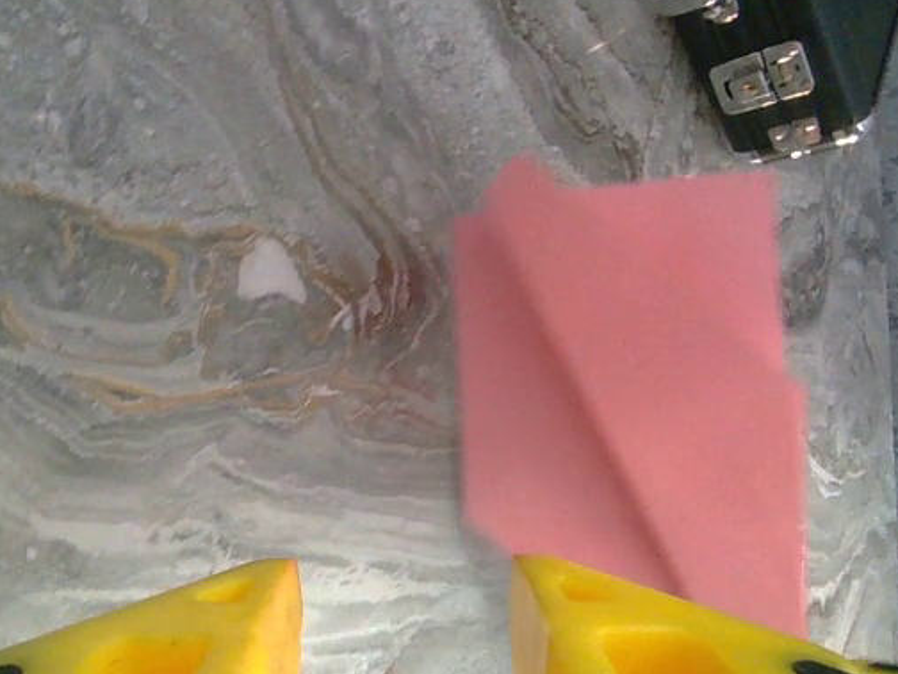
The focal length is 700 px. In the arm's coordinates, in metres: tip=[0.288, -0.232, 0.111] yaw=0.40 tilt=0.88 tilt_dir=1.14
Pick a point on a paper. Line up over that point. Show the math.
Paper: at (635, 403)
Where the gripper would land: (129, 511)
Offset right in the image ≈ 0.119 m
Offset up in the image ≈ 0.025 m
Image right, in the arm's axes = (cos(yaw), sin(yaw)) = (cos(0.40), sin(0.40)) = (0.921, 0.389)
Image up, in the arm's axes = (-sin(yaw), cos(yaw)) = (-0.389, 0.921)
Move = offset right × image right + offset up × image up = 0.119 × (0.921, 0.389) + 0.025 × (-0.389, 0.921) = (0.100, 0.069) m
Target = tip + move = (0.288, -0.232) + (0.100, 0.069) = (0.388, -0.163) m
Distance to move = √(0.100² + 0.069²) = 0.121 m
Lined up already (within 0.02 m)? 0.121 ≥ 0.02, so no
